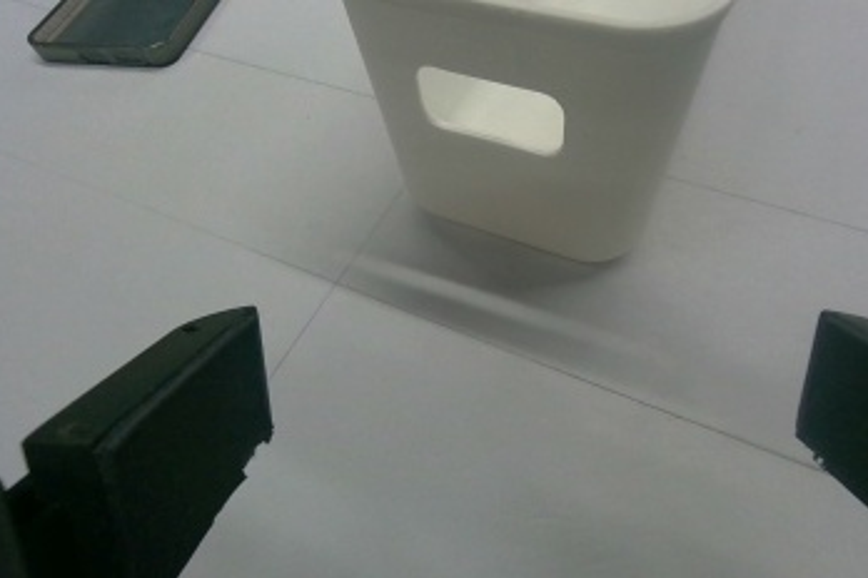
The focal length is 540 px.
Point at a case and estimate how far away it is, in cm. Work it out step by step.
Pixel: (120, 26)
Endpoints: (31, 33), (195, 33)
Size in pixels = 195 − 31 = 164 px
Physical size ≈ 8.5 cm
Distance = focal length × physical size / size in pixels = 540 × 8.5 / 164 = 28.0 cm
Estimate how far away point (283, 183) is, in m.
0.223
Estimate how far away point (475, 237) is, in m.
0.201
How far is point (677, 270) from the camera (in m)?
0.188
